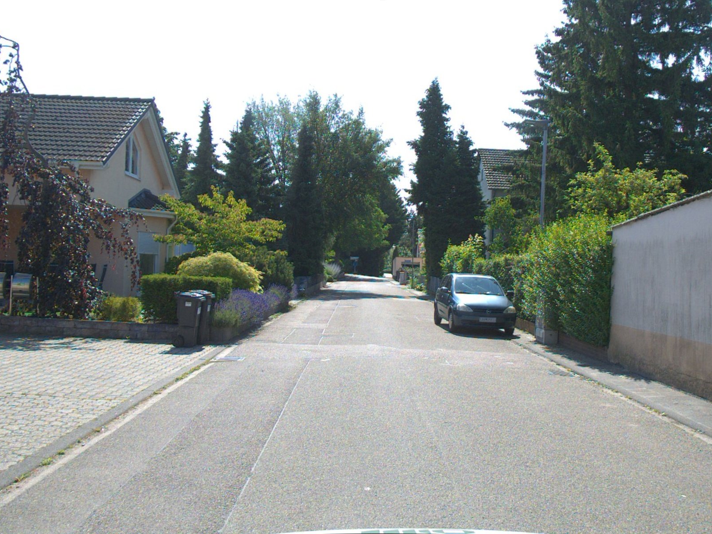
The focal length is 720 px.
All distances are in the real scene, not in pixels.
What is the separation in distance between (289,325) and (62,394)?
9.72m

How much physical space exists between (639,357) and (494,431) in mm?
5656

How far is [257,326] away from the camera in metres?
17.6

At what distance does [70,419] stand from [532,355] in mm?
8577

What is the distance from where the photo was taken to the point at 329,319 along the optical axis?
20311 mm

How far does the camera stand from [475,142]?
44482mm

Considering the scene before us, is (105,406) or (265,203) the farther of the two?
(265,203)

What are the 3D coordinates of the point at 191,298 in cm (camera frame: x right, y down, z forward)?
(-293, 54, 1292)

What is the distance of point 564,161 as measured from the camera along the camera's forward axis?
31787mm

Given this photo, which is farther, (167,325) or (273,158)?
(273,158)

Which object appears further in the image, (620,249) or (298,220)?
(298,220)

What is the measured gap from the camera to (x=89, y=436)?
647cm

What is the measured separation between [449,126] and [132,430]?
4134 centimetres

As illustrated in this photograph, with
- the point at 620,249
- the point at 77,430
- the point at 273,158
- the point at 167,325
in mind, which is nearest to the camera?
the point at 77,430

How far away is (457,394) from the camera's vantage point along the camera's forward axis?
870cm

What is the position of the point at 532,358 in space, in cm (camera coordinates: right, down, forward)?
(318, 156, 1282)

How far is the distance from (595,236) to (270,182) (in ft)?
88.6

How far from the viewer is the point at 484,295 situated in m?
17.8

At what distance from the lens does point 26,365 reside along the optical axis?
10.4 m

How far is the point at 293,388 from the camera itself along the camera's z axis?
29.5ft

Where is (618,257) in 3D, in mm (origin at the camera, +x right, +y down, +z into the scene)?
(4584, -160, 12401)

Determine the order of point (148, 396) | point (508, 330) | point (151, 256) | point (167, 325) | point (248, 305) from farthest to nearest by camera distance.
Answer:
1. point (151, 256)
2. point (508, 330)
3. point (248, 305)
4. point (167, 325)
5. point (148, 396)

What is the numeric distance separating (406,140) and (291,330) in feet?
102
